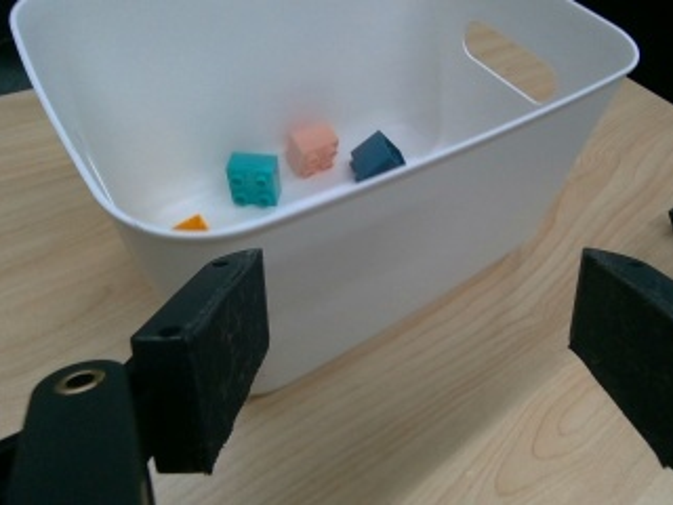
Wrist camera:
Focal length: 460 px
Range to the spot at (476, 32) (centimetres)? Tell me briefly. Somewhere near 51.5 cm.
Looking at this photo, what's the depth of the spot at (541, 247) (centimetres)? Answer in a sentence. The spot at (541, 247) sits about 32.6 cm away.
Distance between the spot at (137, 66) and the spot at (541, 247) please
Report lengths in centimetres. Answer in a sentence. It's about 28.6 cm.
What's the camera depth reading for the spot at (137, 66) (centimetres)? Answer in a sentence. That's 25.9 cm.
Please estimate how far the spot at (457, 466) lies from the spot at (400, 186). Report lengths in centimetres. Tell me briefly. Straight line: 16.0 cm.
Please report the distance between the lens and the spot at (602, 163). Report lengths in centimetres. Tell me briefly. 38.9 cm or so.
